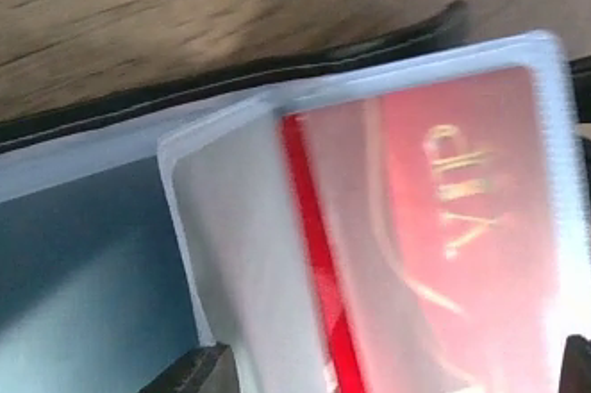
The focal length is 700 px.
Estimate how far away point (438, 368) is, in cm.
14.4
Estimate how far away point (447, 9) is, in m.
0.197
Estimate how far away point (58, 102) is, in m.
0.123
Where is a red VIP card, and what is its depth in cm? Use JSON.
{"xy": [418, 181], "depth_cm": 14.1}
